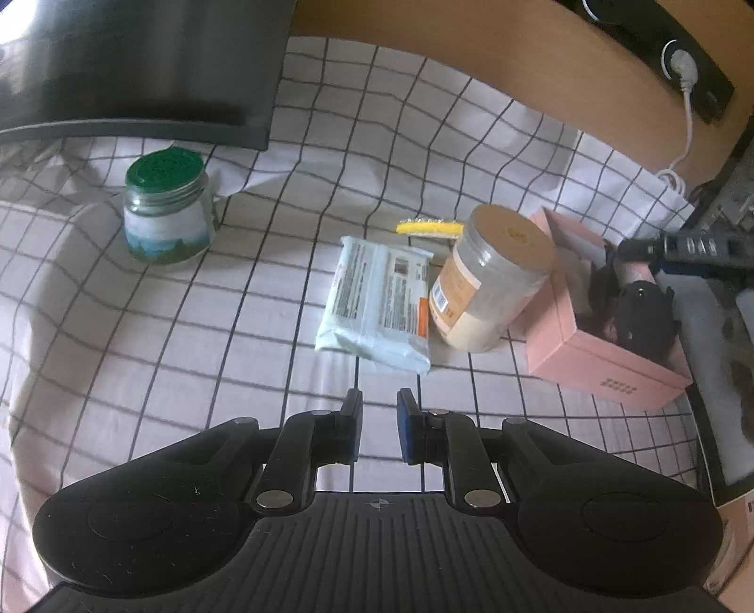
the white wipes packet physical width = 0.081 m
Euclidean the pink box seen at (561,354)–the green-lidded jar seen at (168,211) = 0.324 m
